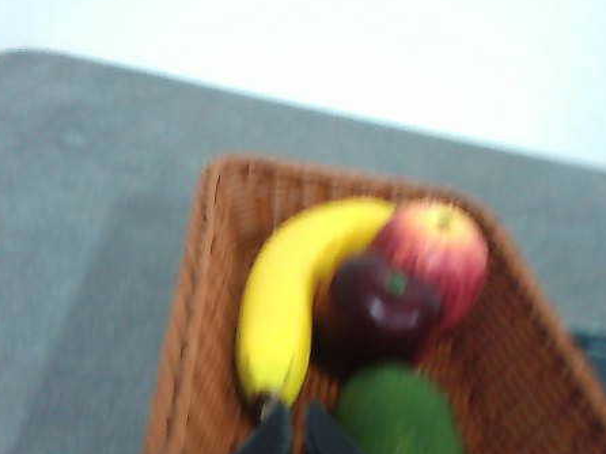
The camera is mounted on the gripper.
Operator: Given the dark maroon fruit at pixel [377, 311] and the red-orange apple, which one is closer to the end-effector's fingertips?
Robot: the dark maroon fruit
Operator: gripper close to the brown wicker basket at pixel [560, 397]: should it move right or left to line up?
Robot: right
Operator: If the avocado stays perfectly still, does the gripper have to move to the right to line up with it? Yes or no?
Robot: yes
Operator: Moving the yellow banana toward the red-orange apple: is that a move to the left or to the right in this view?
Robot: right
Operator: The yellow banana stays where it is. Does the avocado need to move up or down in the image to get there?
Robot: up
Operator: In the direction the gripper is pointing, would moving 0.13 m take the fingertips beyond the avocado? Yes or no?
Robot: yes
